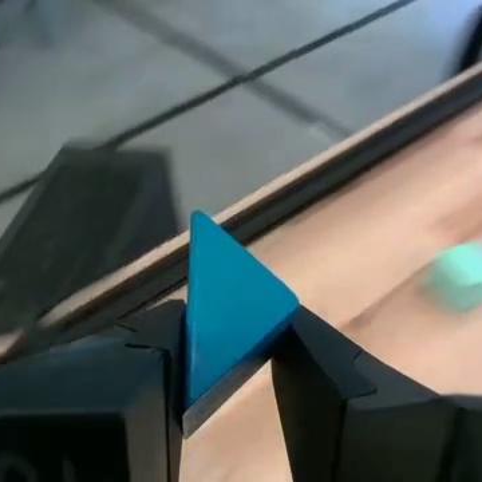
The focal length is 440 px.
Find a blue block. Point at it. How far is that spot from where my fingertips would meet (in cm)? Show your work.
Where the fingertips would meet: pixel (222, 321), depth ≈ 11.0 cm
Blue block: pixel (241, 303), depth ≈ 8.1 cm
Ahead = object depth − fingertip depth = 8.1 − 11.0 = -2.9 cm
Right of the fingertips ≈ 0.1 cm
Down from the fingertips ≈ -0.8 cm
Distance = √(ahead² + right² + down²) = √((-2.9)² + 0.1² + (-0.8)²) = 3.0 cm
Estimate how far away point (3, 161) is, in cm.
192.8
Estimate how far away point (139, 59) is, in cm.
232.0
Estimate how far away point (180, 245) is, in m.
0.338
